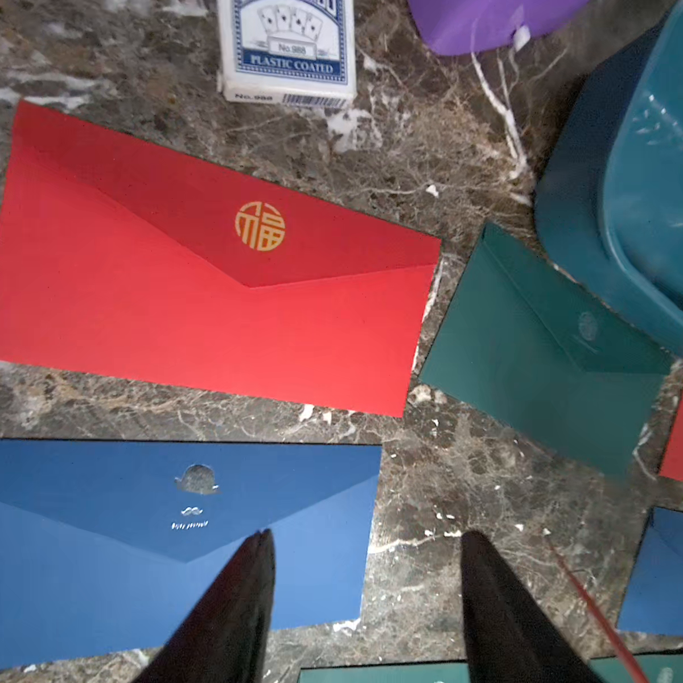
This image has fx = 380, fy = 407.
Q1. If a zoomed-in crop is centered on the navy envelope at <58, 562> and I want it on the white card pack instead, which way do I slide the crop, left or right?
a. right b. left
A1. a

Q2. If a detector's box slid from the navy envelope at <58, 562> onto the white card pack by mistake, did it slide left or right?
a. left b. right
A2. b

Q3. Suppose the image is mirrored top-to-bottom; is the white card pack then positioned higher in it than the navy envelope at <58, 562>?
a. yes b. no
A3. b

